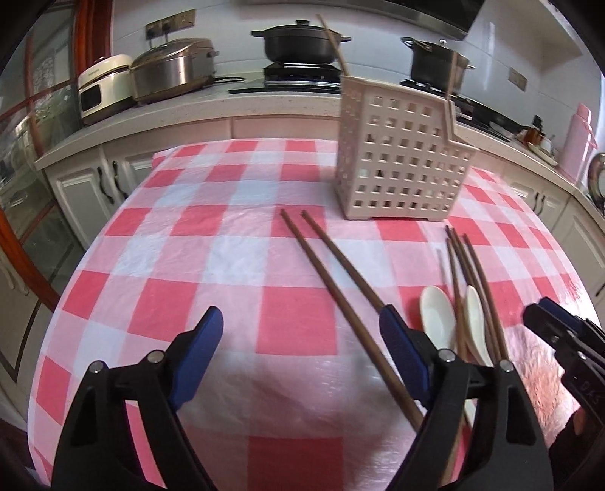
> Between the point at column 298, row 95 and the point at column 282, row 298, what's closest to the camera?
The point at column 282, row 298.
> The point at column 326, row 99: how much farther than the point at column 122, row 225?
~131 mm.
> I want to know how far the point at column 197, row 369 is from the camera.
~77 mm.
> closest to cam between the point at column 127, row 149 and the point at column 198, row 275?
The point at column 198, row 275.
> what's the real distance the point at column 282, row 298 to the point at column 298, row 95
~385 mm.
